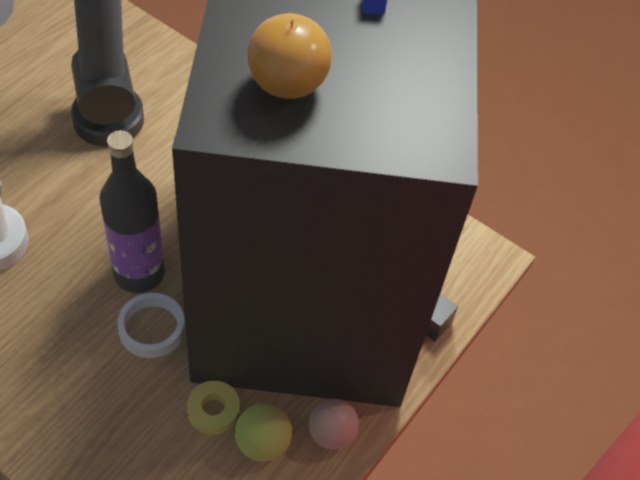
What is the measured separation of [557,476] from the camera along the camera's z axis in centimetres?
224.8

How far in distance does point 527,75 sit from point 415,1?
2.040 metres

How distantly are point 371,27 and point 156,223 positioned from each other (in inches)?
17.33

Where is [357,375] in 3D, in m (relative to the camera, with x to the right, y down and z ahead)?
(0.050, 0.180, 1.260)

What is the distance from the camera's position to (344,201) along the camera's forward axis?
3.127 ft

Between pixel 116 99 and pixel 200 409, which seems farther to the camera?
pixel 116 99

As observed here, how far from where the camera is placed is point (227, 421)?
127.4 cm

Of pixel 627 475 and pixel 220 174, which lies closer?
pixel 220 174

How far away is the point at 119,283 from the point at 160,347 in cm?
13.2

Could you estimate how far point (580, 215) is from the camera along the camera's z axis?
8.860ft

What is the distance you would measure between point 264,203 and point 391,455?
1407mm

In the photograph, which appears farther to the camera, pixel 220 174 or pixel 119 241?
pixel 119 241

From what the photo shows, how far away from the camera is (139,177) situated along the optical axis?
1.231 metres

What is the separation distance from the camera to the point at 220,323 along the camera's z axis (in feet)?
3.869

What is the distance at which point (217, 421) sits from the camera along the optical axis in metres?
1.273

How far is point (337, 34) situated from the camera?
1017 mm

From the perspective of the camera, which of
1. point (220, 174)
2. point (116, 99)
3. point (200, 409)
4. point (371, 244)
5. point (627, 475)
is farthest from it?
point (116, 99)

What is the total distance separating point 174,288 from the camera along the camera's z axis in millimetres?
1408

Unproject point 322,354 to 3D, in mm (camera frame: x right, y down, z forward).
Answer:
(3, 147, 1221)

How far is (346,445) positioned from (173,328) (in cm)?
30.7

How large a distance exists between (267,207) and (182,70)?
0.759 meters

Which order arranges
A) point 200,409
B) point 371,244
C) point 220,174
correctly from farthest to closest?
point 200,409
point 371,244
point 220,174

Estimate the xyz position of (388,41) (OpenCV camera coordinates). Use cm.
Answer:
(7.3, -21.3, 101.7)
